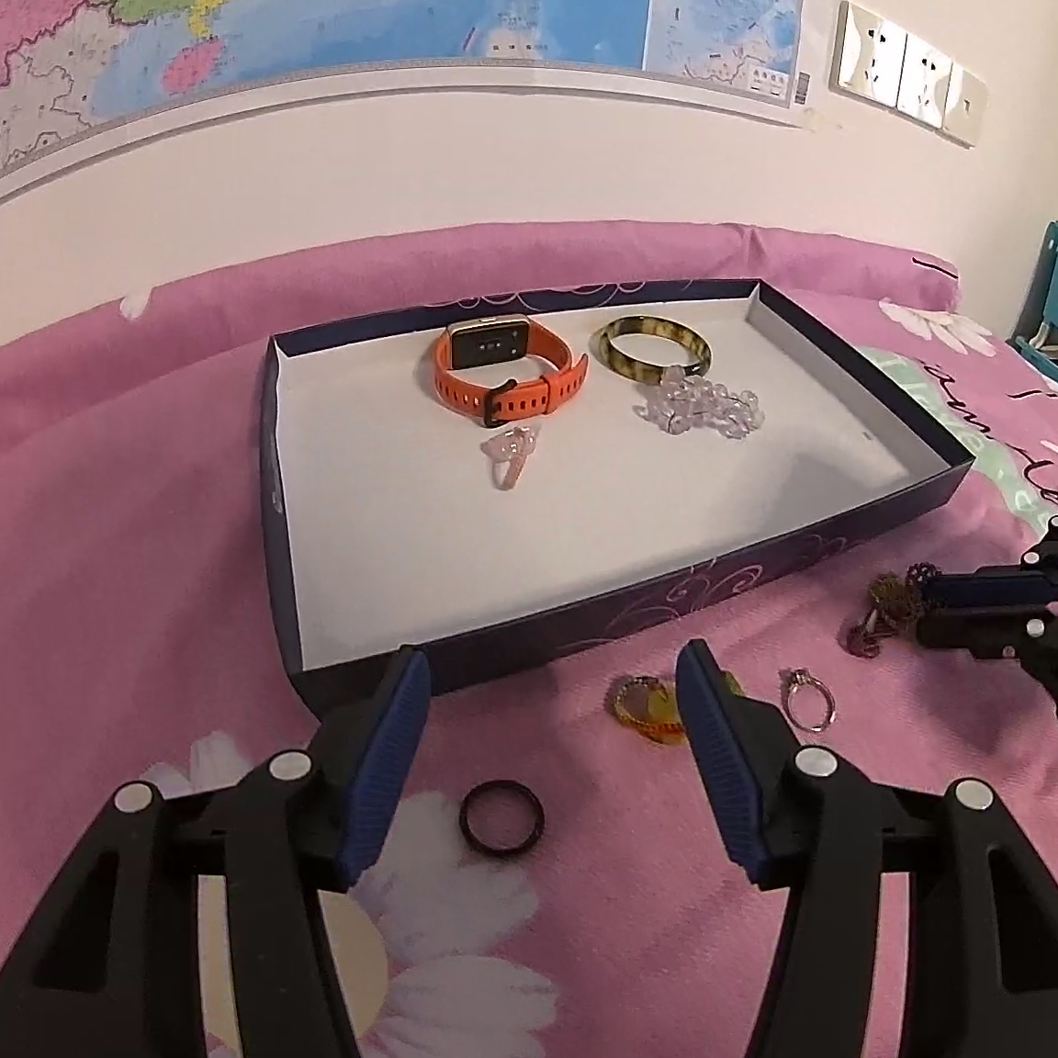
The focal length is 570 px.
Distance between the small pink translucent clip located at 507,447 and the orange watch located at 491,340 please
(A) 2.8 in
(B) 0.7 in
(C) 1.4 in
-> A
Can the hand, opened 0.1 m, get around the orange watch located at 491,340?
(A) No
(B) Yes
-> B
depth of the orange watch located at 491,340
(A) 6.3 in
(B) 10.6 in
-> B
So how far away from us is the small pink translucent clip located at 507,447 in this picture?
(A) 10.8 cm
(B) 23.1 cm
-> B
